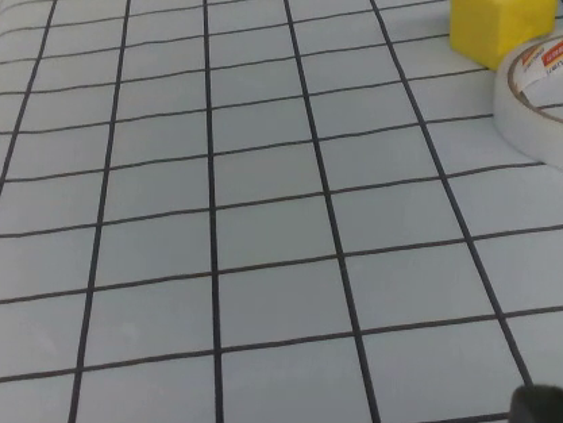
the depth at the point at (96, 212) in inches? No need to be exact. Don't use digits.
Fifteen inches
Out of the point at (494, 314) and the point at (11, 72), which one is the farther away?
The point at (11, 72)
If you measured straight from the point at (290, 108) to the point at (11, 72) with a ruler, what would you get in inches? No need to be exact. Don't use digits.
Seven inches
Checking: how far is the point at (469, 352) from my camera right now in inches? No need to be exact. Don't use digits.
Eleven inches
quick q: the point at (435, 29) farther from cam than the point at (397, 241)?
Yes
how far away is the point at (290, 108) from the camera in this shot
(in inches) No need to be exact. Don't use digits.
Seventeen inches
